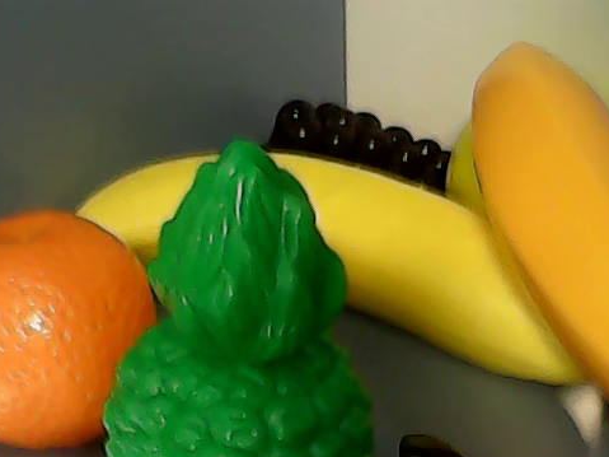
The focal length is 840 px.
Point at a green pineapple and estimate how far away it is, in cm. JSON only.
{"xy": [238, 420], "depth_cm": 11.0}
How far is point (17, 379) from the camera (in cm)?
15.1
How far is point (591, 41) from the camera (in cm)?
26.5
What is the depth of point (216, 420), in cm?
11.0
